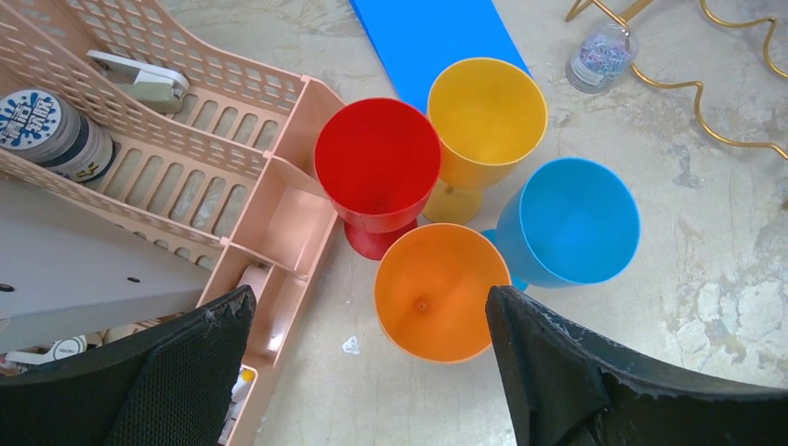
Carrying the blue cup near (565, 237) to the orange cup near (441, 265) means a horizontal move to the left in the frame.
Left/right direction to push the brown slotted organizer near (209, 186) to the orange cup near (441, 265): right.
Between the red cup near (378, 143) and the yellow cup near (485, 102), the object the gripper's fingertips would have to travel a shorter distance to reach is the red cup.
